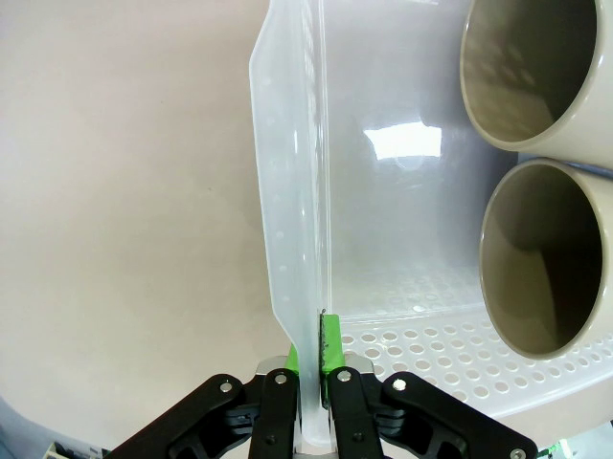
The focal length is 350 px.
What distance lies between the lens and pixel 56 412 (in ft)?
0.965

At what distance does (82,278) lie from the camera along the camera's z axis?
210mm

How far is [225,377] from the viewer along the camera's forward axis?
99 millimetres

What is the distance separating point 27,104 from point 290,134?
20.0 cm

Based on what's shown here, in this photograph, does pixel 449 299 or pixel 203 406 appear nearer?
pixel 203 406

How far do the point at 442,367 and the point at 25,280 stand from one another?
1.017 feet

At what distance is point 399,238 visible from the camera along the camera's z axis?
0.189 meters

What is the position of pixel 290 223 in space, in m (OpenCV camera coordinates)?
(-0.004, -0.003, 0.094)

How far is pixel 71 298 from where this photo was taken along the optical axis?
0.717 ft

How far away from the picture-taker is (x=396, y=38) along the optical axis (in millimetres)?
148

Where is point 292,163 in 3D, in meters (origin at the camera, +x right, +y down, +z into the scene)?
(-0.003, -0.019, 0.090)

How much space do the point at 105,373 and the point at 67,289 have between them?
86 mm

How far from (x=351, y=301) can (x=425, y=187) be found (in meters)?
0.081

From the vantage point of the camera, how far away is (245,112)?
164 millimetres

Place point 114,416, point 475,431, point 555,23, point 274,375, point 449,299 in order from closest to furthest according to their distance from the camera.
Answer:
point 475,431 < point 274,375 < point 555,23 < point 449,299 < point 114,416

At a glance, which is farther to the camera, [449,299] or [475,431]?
[449,299]

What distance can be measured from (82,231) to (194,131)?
4.18 inches

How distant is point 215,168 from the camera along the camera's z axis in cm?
17.5

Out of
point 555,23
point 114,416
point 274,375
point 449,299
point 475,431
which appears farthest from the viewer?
point 114,416

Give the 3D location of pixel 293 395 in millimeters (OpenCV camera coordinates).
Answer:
(-4, 46, 92)

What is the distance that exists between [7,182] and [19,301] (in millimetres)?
113

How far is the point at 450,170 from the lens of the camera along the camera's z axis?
0.566 feet

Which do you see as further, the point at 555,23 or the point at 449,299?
the point at 449,299
